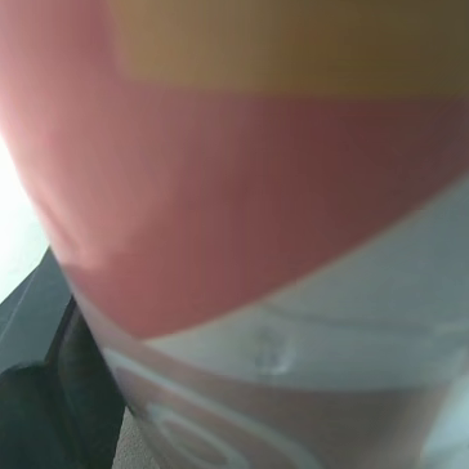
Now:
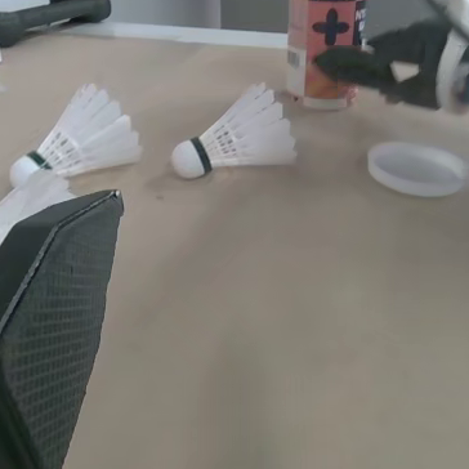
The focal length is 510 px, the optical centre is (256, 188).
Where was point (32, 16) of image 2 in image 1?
out of view
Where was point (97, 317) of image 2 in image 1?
on the gripper
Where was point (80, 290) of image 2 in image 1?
on the gripper
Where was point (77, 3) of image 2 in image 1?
out of view
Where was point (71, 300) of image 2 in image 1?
on the gripper
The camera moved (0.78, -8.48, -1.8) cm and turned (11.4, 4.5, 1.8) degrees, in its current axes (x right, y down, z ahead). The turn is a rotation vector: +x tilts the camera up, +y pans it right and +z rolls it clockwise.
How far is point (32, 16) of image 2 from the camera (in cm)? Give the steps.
Match in image 1: out of view, so can't triangulate
Estimated depth ≈ 68.3 cm
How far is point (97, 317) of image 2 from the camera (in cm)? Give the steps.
Match in image 1: it moves with the camera, so can't triangulate
Estimated depth ≈ 8.3 cm
